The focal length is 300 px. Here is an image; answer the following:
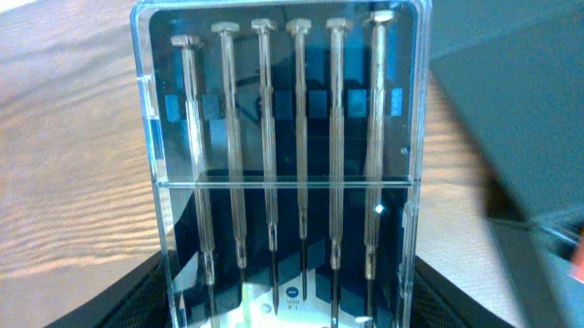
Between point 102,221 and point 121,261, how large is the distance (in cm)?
5.3

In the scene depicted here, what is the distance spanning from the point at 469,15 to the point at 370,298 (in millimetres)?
331

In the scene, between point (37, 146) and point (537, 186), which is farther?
point (37, 146)

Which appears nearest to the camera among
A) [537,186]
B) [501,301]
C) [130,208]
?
[537,186]

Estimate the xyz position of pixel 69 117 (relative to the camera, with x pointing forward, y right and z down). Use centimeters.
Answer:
(36.6, -28.0, -5.8)

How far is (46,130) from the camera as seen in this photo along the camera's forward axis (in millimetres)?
370

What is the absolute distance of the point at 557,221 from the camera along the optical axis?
0.20m

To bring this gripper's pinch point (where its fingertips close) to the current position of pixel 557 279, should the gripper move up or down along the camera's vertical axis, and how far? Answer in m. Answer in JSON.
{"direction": "down", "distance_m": 0.045}

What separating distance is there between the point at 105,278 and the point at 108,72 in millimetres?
247

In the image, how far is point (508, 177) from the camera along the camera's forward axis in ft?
0.73

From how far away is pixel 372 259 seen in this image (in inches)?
2.99

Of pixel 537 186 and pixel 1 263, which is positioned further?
pixel 1 263

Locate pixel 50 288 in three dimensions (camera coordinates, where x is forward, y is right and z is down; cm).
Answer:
(34.7, -28.8, 14.7)

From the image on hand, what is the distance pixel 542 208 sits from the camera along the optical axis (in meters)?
0.21

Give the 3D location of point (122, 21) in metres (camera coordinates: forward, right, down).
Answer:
(0.366, -0.214, -0.179)

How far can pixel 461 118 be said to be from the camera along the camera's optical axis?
0.959 feet

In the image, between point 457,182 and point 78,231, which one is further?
point 78,231

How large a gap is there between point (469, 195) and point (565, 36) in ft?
0.56

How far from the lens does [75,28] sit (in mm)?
377

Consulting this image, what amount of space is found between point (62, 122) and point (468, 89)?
463 mm

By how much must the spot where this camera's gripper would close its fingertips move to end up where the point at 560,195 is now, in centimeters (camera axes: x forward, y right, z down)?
(11.3, 19.0, -1.2)

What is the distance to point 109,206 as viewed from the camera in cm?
34.6

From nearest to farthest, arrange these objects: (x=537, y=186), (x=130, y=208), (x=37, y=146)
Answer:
1. (x=537, y=186)
2. (x=130, y=208)
3. (x=37, y=146)

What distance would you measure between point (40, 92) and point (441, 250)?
508 millimetres

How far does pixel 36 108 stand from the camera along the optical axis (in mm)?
375

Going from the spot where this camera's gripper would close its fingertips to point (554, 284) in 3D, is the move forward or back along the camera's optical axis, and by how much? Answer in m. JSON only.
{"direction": "forward", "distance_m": 0.109}

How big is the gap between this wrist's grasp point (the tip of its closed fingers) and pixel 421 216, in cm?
23.3
